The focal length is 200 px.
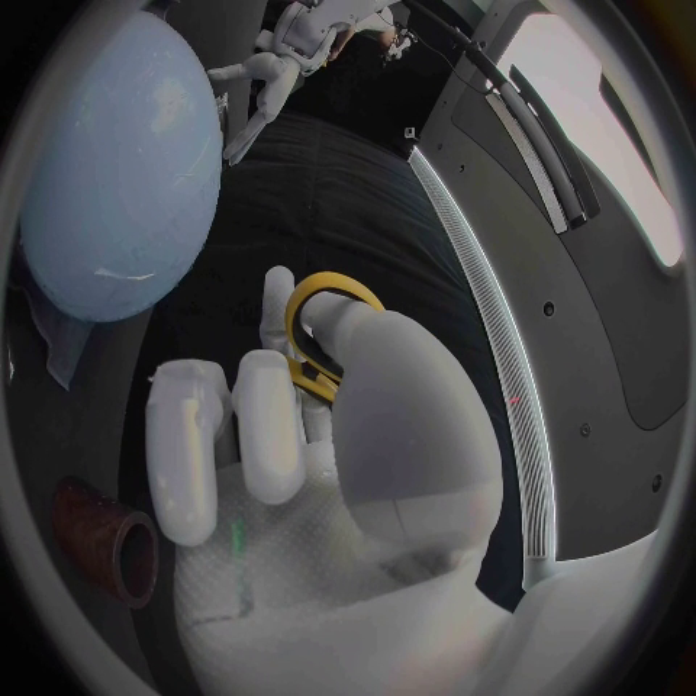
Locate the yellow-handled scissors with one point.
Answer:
(324, 341)

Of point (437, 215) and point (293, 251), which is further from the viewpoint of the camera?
point (437, 215)

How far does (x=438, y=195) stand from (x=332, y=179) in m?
1.304

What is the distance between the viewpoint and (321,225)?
3.158 ft

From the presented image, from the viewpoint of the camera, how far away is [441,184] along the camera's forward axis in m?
1.716

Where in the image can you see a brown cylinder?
(109, 541)

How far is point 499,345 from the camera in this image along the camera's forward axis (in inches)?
45.14

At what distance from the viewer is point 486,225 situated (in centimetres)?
125.6

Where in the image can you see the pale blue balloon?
(109, 174)

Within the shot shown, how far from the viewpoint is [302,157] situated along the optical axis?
121.2 centimetres

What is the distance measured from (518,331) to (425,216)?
46.51 inches

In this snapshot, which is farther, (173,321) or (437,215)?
(437,215)

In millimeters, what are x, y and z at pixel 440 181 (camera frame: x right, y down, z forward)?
(1091, -1479, 1737)

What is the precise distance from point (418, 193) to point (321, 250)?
1.687m

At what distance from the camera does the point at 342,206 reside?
1.120 metres

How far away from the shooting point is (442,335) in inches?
40.96

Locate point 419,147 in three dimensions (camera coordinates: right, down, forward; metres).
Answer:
(1.069, -2.216, 2.048)

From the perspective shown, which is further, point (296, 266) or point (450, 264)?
point (450, 264)

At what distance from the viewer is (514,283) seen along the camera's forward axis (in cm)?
105.3

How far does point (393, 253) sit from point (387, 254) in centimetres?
6.3
